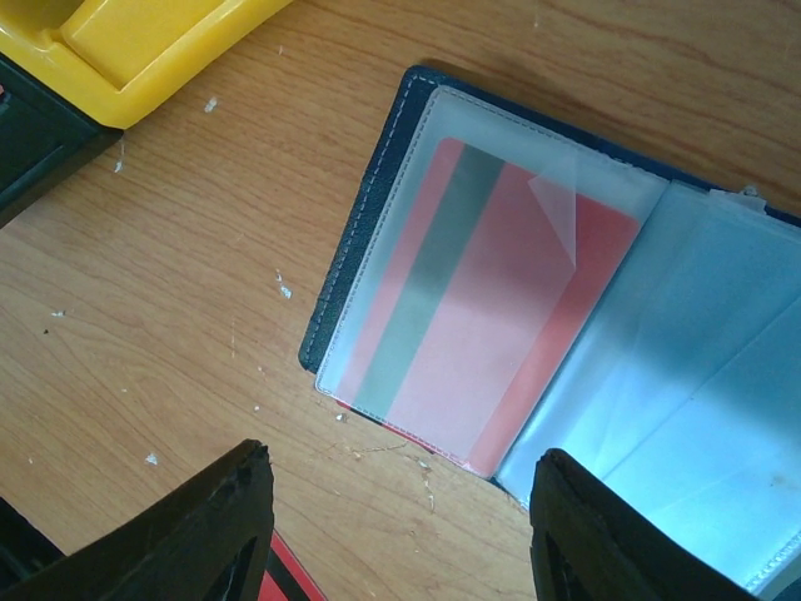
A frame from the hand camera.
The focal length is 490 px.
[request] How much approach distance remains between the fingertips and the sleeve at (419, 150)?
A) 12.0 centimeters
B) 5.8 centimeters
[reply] B
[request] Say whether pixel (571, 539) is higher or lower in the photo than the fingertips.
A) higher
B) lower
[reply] B
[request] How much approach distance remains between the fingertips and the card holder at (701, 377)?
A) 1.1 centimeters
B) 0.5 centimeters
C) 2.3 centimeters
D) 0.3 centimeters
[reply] C
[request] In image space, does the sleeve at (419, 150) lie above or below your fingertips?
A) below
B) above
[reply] B
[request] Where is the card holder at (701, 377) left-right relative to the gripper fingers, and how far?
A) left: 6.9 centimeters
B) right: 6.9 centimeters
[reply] B
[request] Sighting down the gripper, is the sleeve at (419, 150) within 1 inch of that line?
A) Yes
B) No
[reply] B
